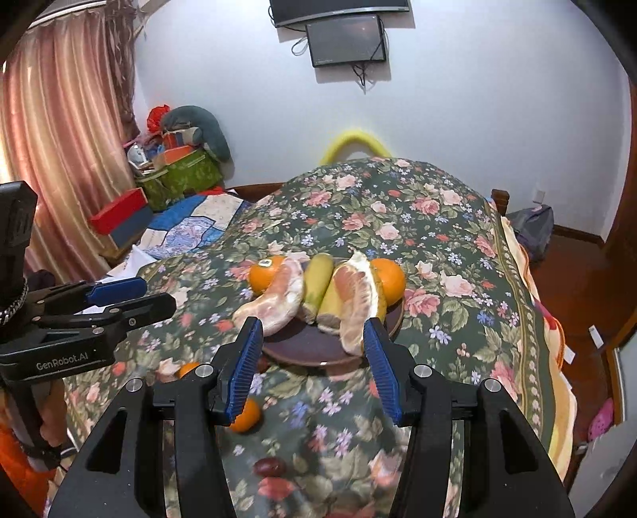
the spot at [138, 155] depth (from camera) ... 1.378 m.
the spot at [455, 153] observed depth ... 1.132 m.
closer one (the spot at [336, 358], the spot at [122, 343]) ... The spot at [336, 358].
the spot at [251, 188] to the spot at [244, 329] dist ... 0.988 m.
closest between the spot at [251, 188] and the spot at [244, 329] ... The spot at [244, 329].
